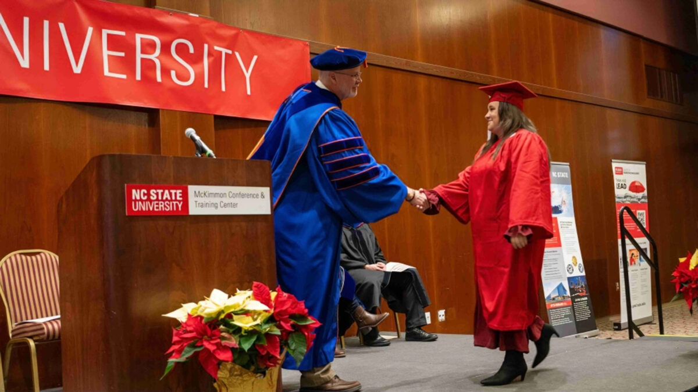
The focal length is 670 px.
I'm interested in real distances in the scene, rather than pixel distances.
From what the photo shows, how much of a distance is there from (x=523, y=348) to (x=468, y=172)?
3.03 feet

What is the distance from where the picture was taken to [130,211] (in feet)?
6.29

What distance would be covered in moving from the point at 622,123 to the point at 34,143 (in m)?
7.92

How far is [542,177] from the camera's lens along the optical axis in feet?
10.2

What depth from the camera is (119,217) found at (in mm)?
1898

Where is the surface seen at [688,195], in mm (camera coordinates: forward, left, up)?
(10734, -5458, 9)

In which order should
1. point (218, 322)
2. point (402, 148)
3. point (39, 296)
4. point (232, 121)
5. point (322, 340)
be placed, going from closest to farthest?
point (218, 322) → point (322, 340) → point (39, 296) → point (232, 121) → point (402, 148)

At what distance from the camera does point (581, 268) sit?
24.8 ft

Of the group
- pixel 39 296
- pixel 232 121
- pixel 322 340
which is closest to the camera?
pixel 322 340

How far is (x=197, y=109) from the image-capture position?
480cm

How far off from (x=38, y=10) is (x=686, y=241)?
31.9 ft

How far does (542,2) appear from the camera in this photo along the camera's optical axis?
8.22 metres

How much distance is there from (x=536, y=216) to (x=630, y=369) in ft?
3.37

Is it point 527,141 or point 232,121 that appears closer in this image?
point 527,141

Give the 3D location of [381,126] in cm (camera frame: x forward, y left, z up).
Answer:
(618, -30, 65)

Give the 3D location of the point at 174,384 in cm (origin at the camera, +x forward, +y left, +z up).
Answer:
(199, 52, -56)

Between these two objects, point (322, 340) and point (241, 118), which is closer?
point (322, 340)

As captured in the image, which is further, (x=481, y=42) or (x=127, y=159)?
(x=481, y=42)

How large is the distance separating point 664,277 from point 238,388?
364 inches

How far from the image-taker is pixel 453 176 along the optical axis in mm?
6840

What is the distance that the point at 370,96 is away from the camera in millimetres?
6109

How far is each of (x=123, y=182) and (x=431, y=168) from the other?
16.2 feet

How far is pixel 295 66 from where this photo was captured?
5.45 meters
